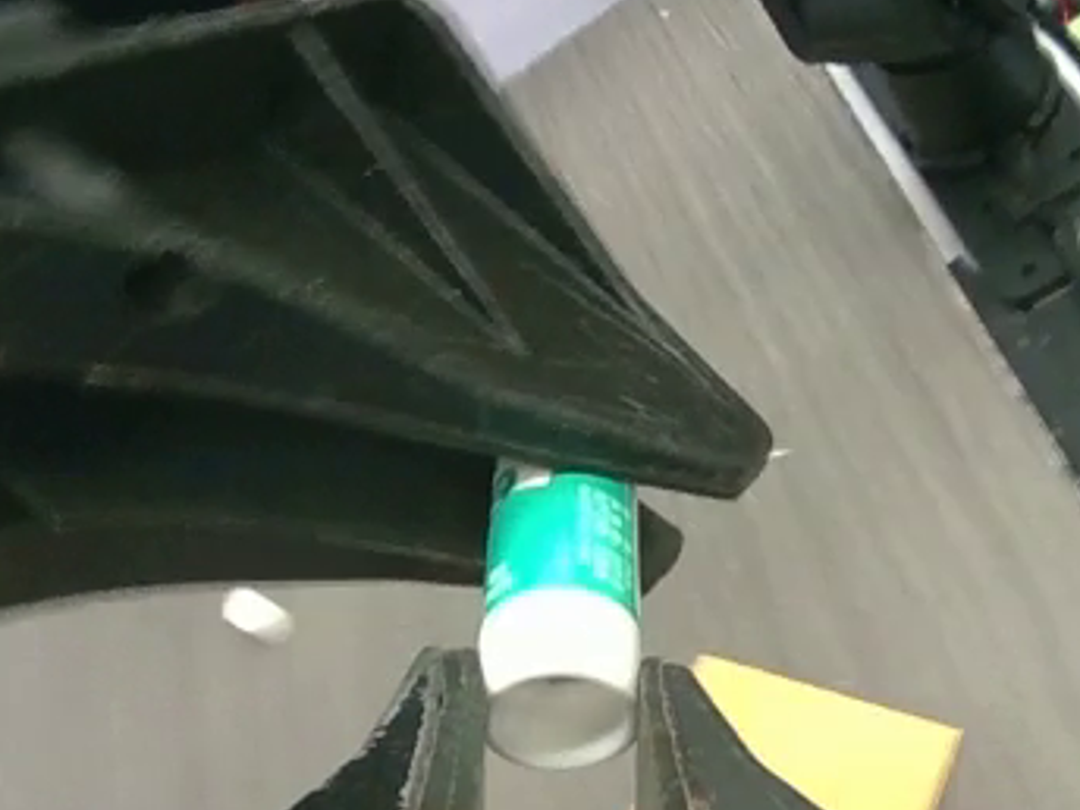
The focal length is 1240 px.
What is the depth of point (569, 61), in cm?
72.8
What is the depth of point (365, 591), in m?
0.625
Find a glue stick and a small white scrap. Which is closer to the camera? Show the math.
Glue stick: pixel (563, 638), depth ≈ 13.6 cm
Small white scrap: pixel (262, 620), depth ≈ 64.4 cm
Depths: 13.6 < 64.4
Answer: glue stick
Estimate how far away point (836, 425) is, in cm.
51.4
